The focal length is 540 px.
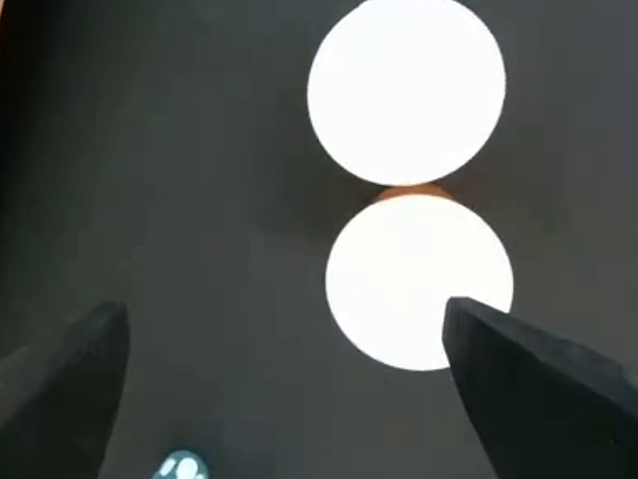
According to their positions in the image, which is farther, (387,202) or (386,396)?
(386,396)

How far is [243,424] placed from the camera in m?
0.226

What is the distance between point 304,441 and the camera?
8.80 inches

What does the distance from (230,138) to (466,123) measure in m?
0.101

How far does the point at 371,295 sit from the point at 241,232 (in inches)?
3.34

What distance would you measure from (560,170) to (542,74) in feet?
0.105

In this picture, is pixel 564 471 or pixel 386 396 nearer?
pixel 564 471

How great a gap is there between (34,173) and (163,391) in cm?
11.0

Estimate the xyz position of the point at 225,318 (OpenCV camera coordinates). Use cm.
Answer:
(-3.9, 3.2, 21.8)

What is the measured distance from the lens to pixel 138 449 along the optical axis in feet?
0.778

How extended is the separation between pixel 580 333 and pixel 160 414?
0.169 metres

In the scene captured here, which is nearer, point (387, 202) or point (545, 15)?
point (387, 202)

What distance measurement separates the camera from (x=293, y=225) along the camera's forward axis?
206mm

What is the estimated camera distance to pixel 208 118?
7.98 inches

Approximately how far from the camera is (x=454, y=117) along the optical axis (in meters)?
0.128

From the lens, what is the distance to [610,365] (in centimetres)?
8.0

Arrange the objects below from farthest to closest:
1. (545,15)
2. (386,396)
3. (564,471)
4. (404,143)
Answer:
(386,396) → (545,15) → (404,143) → (564,471)

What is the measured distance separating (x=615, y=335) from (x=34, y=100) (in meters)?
0.237

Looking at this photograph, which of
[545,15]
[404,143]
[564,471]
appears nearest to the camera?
[564,471]

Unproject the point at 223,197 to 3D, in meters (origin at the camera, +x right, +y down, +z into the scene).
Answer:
(-0.038, -0.016, 0.208)

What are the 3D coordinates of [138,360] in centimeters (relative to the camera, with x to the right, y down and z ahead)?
(-7.9, 5.3, 22.8)

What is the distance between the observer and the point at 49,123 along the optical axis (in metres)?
0.213

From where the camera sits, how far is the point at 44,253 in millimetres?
225
